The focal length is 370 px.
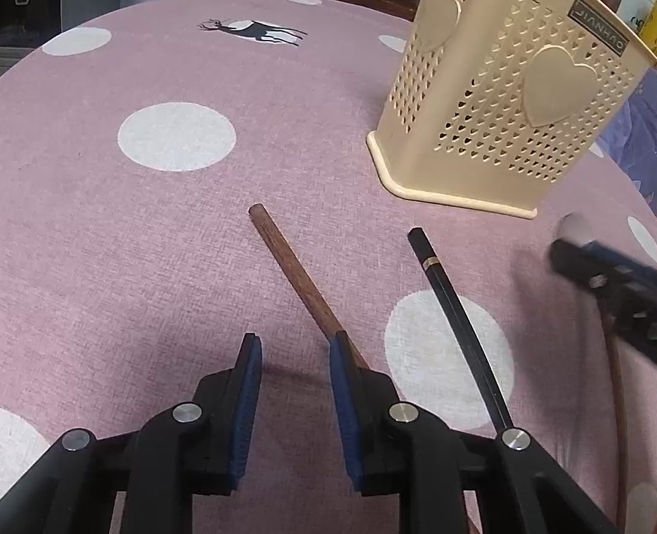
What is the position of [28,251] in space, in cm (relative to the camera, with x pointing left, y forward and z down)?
(12.9, 12.3, -0.5)

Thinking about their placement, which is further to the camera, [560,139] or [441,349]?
[560,139]

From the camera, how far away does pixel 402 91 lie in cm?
19.4

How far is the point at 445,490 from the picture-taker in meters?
0.056

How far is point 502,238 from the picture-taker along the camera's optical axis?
219mm

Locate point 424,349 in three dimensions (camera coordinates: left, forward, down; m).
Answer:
(-0.042, 0.155, 0.036)

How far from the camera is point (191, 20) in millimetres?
302

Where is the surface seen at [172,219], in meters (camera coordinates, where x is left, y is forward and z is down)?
(0.070, 0.157, -0.021)

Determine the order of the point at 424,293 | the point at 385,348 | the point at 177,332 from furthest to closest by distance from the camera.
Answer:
the point at 424,293 > the point at 385,348 > the point at 177,332

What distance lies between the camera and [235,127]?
20.8cm

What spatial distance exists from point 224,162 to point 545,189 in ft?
0.690

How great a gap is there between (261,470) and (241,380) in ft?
0.144

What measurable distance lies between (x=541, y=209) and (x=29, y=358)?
0.332 meters

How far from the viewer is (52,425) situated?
0.092 meters

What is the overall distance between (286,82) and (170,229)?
16.7cm

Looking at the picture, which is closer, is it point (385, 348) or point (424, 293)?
point (385, 348)

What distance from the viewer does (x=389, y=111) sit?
8.30 inches

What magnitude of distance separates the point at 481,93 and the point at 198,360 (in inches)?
6.76

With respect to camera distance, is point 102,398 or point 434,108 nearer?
point 102,398

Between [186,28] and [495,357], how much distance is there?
0.368 m

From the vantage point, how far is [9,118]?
0.161 meters

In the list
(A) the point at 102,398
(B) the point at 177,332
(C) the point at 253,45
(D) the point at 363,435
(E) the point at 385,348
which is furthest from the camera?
(C) the point at 253,45

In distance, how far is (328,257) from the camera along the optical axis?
6.69 inches
